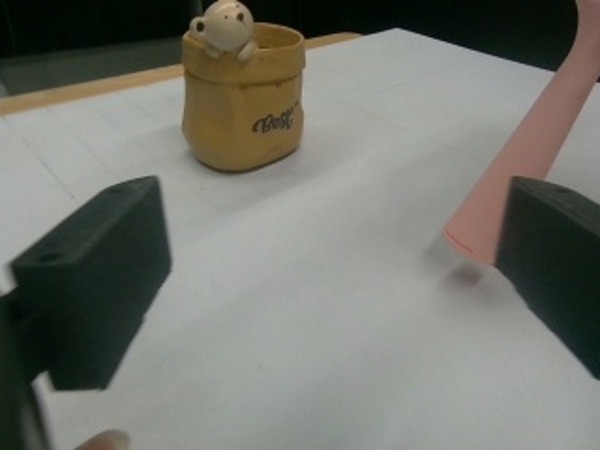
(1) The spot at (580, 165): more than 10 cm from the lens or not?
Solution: Yes
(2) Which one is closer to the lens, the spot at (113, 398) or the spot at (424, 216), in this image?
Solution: spot at (113, 398)
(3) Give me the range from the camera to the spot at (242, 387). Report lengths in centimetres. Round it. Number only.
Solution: 15
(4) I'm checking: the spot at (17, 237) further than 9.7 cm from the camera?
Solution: Yes
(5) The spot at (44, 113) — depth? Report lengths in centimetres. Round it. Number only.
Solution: 33
